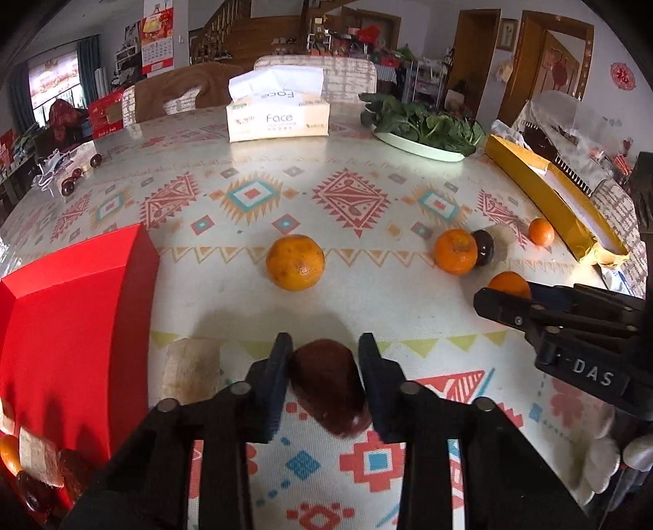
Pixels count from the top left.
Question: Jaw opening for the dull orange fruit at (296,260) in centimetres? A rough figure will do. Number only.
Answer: 3

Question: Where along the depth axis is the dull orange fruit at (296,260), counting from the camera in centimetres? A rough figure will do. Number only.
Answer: 14

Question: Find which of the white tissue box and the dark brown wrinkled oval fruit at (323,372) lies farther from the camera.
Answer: white tissue box

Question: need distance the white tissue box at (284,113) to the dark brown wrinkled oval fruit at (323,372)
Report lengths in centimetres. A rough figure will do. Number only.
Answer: 32

